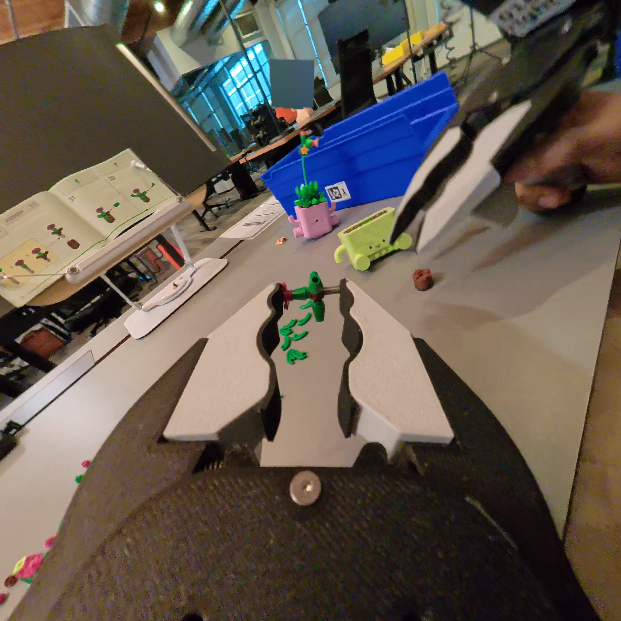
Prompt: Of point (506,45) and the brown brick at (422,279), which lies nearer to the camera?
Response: The brown brick at (422,279).

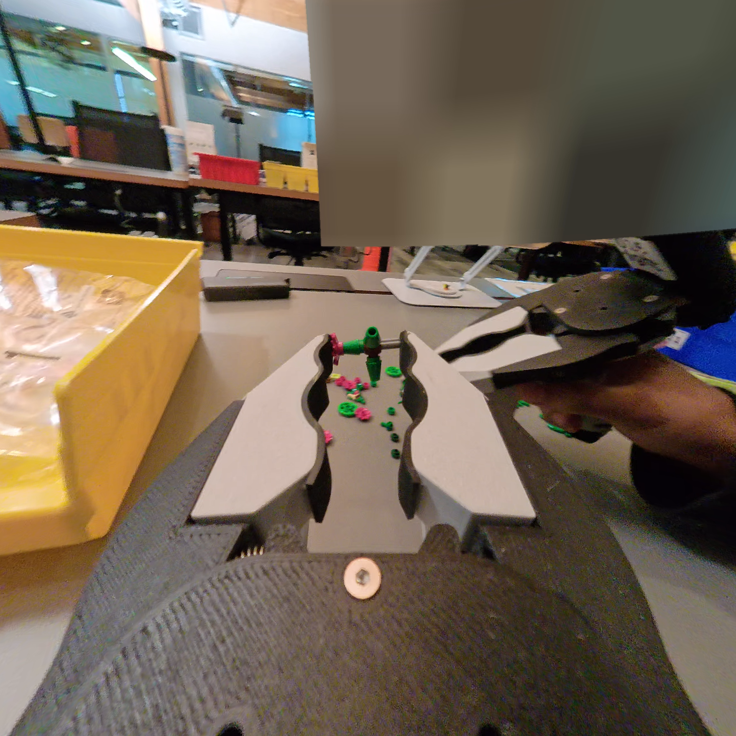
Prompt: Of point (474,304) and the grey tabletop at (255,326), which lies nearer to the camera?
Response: The grey tabletop at (255,326).

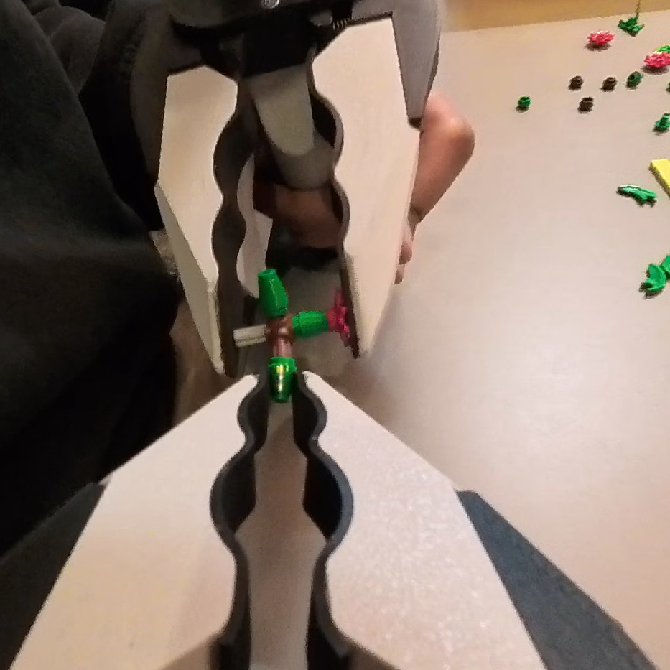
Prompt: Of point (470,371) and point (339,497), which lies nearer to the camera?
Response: Point (339,497).

